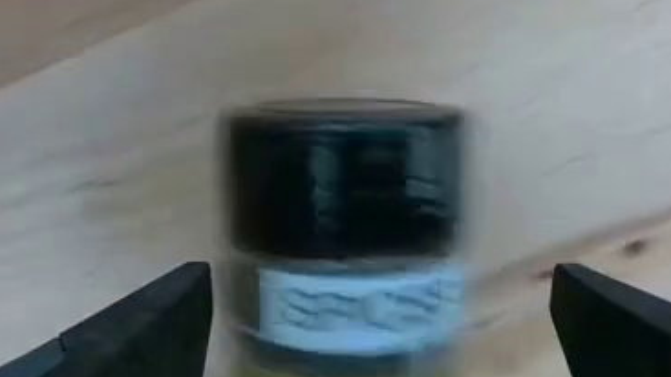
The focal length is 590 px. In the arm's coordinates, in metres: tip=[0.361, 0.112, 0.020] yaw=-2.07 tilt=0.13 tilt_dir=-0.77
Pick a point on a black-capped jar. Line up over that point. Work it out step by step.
Black-capped jar: pixel (344, 312)
Where the gripper would land: (387, 286)
Error right in the image ≈ -0.009 m
Error up in the image ≈ 0.004 m
Image right, in the arm's axes = (cos(yaw), sin(yaw)) = (cos(-2.07), sin(-2.07)) = (-0.479, -0.878)
Image up, in the arm's axes = (-sin(yaw), cos(yaw)) = (0.878, -0.479)
Move = error right × image right + error up × image up = -0.009 × (-0.479, -0.878) + 0.004 × (0.878, -0.479) = (0.008, 0.006) m
New position = tip + move = (0.361, 0.112) + (0.008, 0.006) = (0.369, 0.118) m
Distance to move = √(0.008² + 0.006²) = 0.010 m
Lined up already (within 0.02 m)? 0.010 < 0.02, so yes
